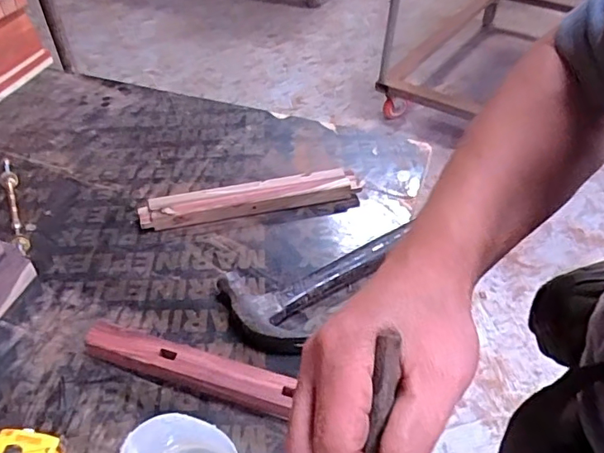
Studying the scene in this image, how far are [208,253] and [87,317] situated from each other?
6.62 inches

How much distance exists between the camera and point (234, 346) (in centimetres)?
57.8

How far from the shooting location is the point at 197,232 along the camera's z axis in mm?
694

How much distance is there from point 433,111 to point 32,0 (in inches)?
56.55

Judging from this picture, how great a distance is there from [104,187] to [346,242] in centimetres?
37.1

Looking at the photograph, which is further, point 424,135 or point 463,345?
point 424,135

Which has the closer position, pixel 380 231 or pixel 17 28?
pixel 380 231

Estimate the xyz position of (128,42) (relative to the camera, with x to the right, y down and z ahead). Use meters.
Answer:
(-0.850, -0.902, 2.400)

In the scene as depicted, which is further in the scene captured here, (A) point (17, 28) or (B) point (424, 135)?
(B) point (424, 135)

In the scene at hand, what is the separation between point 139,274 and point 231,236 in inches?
5.14

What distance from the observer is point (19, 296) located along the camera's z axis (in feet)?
2.002

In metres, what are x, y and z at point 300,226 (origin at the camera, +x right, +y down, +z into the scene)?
(-0.003, -0.001, 0.711)

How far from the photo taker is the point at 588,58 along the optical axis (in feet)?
1.081

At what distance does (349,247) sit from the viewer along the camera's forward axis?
681mm

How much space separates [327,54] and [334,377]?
2397mm

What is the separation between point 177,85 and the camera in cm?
221.9

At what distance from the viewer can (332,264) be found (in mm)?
637

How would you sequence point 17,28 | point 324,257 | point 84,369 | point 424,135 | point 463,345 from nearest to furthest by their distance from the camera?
point 463,345
point 84,369
point 324,257
point 17,28
point 424,135

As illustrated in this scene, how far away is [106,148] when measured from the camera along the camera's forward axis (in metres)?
0.817

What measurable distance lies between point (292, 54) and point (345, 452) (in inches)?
94.17

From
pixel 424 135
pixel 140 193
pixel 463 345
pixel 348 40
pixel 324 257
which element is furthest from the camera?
pixel 348 40

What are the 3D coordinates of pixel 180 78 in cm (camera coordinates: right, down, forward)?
(-55.5, -67.9, 226.6)

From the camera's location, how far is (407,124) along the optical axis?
2.046 meters
